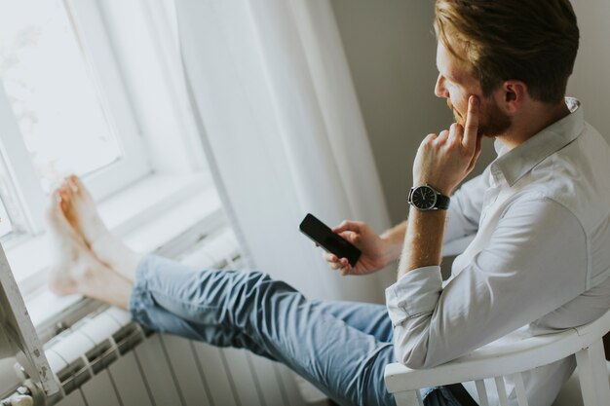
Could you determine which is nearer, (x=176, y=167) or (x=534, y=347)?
(x=534, y=347)

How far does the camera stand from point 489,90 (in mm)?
1136

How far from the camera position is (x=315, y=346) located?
1.40m

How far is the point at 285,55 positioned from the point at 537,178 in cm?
74

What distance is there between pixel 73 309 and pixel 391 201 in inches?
35.7

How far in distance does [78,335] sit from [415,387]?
0.83m

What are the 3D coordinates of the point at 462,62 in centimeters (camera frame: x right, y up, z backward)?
(24, 22, -114)

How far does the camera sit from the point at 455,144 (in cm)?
118

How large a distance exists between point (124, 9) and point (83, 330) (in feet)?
2.85

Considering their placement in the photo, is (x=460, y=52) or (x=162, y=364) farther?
(x=162, y=364)

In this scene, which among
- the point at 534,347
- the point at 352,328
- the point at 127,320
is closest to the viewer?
the point at 534,347

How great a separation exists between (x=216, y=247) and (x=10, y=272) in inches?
30.2

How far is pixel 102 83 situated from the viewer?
2041mm

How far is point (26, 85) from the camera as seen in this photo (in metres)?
1.91

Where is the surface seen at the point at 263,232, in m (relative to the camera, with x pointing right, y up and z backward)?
(-0.10, -0.07, -1.76)

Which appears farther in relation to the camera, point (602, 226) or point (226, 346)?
point (226, 346)

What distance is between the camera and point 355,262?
57.6 inches

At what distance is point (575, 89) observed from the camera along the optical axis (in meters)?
1.61

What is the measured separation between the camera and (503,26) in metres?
1.07

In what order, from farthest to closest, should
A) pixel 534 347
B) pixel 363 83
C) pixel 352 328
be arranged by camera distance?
pixel 363 83, pixel 352 328, pixel 534 347

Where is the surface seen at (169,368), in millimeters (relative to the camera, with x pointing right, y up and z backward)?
(-316, -386, -1716)

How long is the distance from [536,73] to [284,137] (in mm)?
738

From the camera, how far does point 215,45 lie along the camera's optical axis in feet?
5.29
